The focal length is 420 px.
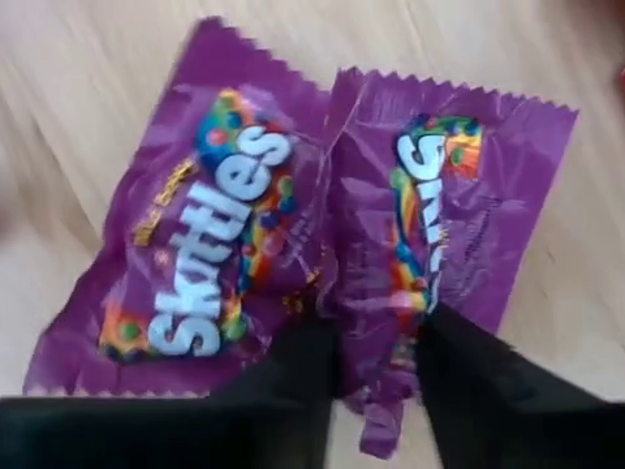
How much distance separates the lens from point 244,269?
3.48 inches

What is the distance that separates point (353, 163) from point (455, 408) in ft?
0.159

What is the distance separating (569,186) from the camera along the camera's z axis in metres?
0.098

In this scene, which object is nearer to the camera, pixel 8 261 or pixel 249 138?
pixel 249 138

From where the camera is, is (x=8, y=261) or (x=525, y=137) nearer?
(x=525, y=137)

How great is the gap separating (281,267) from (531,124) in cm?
5.9

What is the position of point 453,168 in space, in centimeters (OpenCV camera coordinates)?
(2.8, -1.3, 8.1)

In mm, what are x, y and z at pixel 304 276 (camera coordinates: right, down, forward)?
(-2, 9, 87)

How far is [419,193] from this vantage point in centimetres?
7.9

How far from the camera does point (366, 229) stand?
0.079 meters

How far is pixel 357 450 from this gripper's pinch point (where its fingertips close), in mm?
39

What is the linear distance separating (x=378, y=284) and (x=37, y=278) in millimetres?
85

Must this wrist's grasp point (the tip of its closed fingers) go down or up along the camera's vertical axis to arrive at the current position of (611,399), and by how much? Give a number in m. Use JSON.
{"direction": "down", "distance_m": 0.025}

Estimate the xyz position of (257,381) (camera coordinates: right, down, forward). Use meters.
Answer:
(-0.008, 0.022, 0.063)

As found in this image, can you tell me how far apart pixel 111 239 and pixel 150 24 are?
4.9 cm

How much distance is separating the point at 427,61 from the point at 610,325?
0.081 meters

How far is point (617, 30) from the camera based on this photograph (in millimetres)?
92

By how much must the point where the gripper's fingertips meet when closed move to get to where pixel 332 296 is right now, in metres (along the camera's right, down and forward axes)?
(-0.012, -0.007, -0.025)

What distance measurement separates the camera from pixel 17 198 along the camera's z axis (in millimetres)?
104

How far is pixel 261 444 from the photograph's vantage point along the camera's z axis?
1.41 inches

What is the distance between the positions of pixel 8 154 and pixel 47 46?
0.088 feet

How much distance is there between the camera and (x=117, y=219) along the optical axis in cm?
9.0

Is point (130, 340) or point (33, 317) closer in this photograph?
point (130, 340)

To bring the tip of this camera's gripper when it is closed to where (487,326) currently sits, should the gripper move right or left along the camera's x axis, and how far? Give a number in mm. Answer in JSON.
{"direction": "right", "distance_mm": 24}

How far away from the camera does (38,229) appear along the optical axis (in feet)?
0.345
